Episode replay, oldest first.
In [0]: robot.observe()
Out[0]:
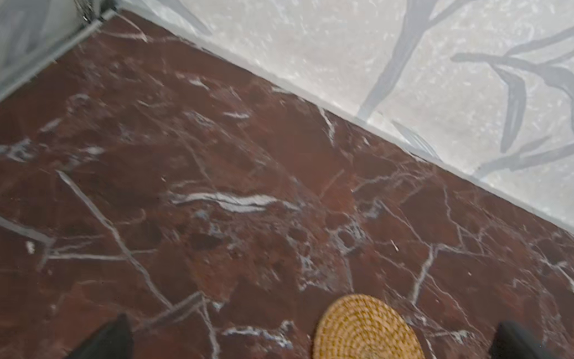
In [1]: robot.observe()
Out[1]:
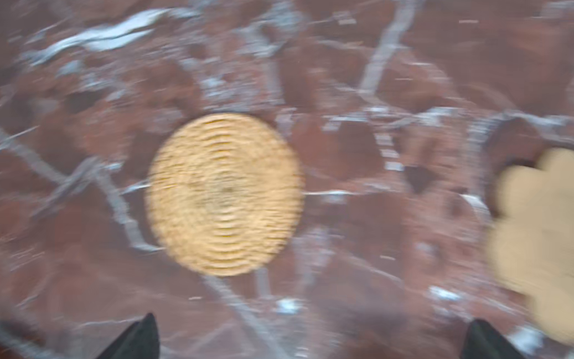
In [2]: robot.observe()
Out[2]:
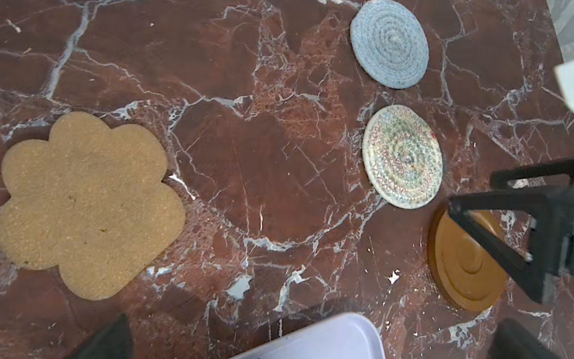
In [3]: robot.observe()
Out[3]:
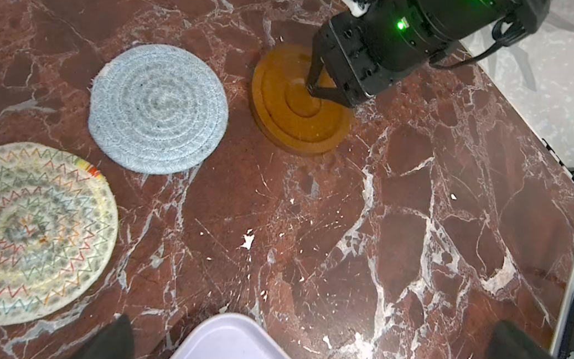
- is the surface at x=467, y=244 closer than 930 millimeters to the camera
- yes
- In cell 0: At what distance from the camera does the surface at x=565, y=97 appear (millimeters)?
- Depth: 461 millimeters.
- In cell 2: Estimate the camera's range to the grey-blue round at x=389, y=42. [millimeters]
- It's roughly 413 millimeters from the lens.
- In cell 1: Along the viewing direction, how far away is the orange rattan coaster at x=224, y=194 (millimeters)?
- Its depth is about 273 millimeters.
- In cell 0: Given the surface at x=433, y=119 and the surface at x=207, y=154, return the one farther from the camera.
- Farther: the surface at x=433, y=119
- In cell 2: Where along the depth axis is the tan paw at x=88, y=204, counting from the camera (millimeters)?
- 286 millimeters or so.
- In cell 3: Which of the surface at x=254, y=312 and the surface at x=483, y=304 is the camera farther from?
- The surface at x=483, y=304 is further away.
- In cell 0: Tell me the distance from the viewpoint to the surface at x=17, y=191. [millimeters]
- About 301 millimeters.
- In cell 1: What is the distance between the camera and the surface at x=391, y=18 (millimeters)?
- Roughly 272 millimeters.
